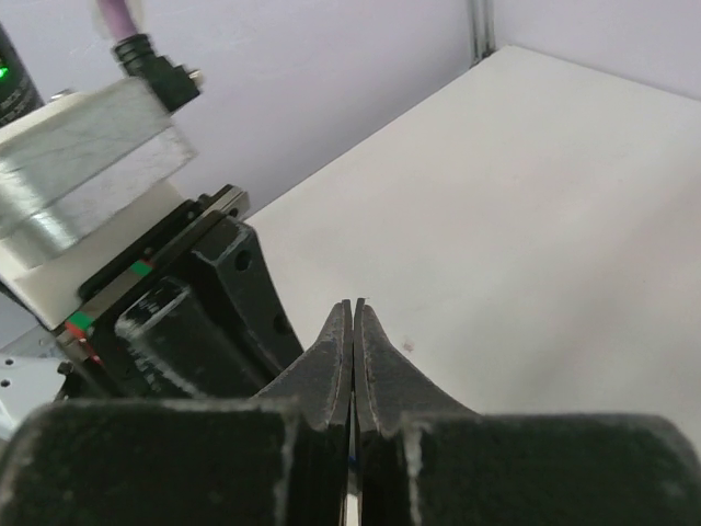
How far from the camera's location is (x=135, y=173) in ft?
0.36

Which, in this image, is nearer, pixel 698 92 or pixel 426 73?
pixel 698 92

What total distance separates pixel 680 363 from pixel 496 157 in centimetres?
34.2

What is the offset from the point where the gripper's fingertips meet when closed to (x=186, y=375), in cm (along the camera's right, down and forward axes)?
(-5.4, 2.0, 0.5)

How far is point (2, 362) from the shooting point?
36.6cm

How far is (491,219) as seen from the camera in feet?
1.89

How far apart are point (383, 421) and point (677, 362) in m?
0.46

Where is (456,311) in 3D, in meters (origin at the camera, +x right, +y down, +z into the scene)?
(0.114, 0.053, 0.508)

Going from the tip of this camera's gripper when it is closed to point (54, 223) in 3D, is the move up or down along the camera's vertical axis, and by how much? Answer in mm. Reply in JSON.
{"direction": "up", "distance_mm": 25}

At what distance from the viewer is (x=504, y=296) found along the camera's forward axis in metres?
0.51

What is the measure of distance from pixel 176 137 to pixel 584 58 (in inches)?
30.60

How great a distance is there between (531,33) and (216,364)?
2.663ft

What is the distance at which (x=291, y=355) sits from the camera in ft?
0.61

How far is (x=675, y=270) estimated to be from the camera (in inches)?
18.51

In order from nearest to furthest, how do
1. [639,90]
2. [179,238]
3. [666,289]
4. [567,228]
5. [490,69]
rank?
[179,238], [666,289], [567,228], [639,90], [490,69]

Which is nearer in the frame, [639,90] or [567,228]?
[567,228]

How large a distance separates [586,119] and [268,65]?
17.64 inches

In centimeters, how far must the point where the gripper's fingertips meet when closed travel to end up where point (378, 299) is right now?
39.8

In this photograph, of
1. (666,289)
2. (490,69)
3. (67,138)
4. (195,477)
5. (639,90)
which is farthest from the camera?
(490,69)

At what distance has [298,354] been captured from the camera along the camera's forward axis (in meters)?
0.19

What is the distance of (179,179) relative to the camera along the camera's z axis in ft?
2.20

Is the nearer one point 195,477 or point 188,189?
point 195,477

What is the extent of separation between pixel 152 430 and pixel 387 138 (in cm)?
73.7

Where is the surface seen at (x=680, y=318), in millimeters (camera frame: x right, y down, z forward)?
(312, 52, 438)

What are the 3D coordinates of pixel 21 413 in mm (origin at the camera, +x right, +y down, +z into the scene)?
(-246, 113, 353)

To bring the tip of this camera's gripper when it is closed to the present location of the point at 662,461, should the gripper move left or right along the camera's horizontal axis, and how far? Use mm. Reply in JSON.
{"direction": "right", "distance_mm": 20}

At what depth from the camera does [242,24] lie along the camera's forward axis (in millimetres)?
611
